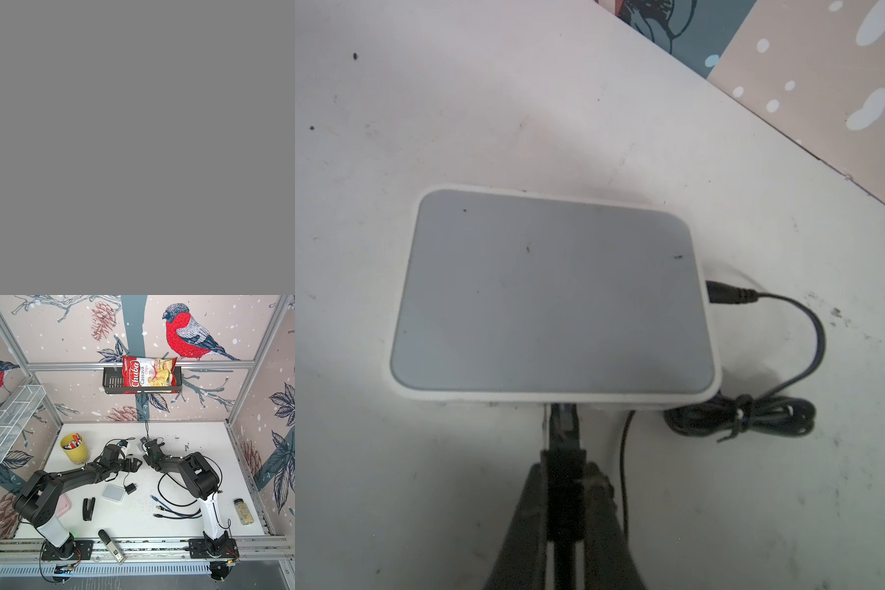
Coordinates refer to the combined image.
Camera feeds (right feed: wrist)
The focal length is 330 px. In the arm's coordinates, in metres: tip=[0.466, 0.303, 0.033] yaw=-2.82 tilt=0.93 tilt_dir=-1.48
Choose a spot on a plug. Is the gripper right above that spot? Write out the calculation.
Plug: pixel (564, 424)
Going straight down, the gripper lands at: (560, 479)
Offset right in the image ≈ 0.002 m
Offset up in the image ≈ 0.014 m
Image right, in the arm's axes = (cos(yaw), sin(yaw)) = (cos(-2.82), sin(-2.82)) = (-0.949, -0.316)
Image up, in the arm's axes = (-sin(yaw), cos(yaw)) = (0.316, -0.949)
Move = offset right × image right + offset up × image up = 0.002 × (-0.949, -0.316) + 0.014 × (0.316, -0.949) = (0.003, -0.014) m
Target = tip + move = (0.466, 0.303) + (0.003, -0.014) = (0.469, 0.289) m
Distance to move = √(0.003² + (-0.014)²) = 0.014 m
Lined up (within 0.02 m)? 0.014 < 0.02, so yes
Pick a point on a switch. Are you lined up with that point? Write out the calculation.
Switch: pixel (555, 291)
Going straight down, the gripper lands at: (560, 479)
Offset right in the image ≈ -0.003 m
Offset up in the image ≈ 0.052 m
Image right, in the arm's axes = (cos(yaw), sin(yaw)) = (cos(-2.82), sin(-2.82)) = (-0.949, -0.316)
Image up, in the arm's axes = (-sin(yaw), cos(yaw)) = (0.316, -0.949)
Move = offset right × image right + offset up × image up = -0.003 × (-0.949, -0.316) + 0.052 × (0.316, -0.949) = (0.019, -0.048) m
Target = tip + move = (0.466, 0.303) + (0.019, -0.048) = (0.485, 0.255) m
Distance to move = √(0.019² + (-0.048)²) = 0.052 m
Lined up (within 0.02 m)? 0.052 ≥ 0.02, so no
